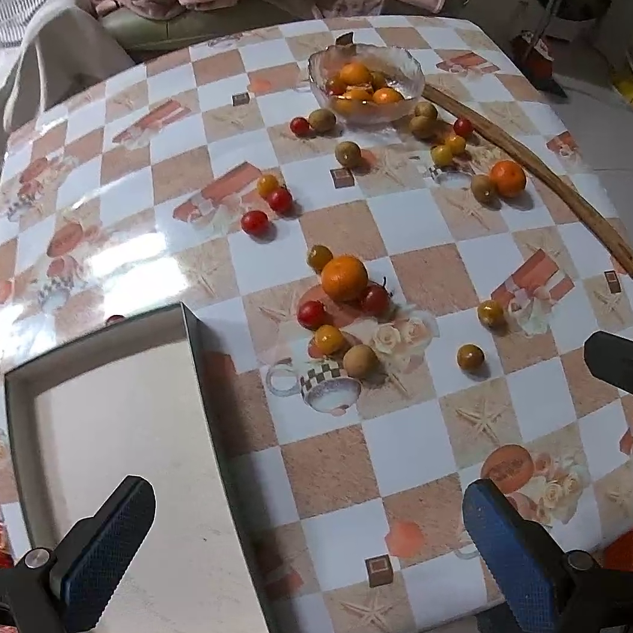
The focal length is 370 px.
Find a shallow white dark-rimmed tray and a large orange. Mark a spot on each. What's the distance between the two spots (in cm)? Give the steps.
Shallow white dark-rimmed tray: at (110, 406), depth ≈ 29.4 cm
Large orange: at (344, 278), depth ≈ 27.3 cm
Offset across the image ≈ 22.5 cm
Depth offset = 29.4 − 27.3 = 2.1 cm
Straight-line distance = √(offset across the image² + depth offset²) = √(22.5² + 2.1²) = 22.6 cm
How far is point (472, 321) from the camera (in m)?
0.293
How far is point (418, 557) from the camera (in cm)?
26.3
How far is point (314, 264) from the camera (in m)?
0.294
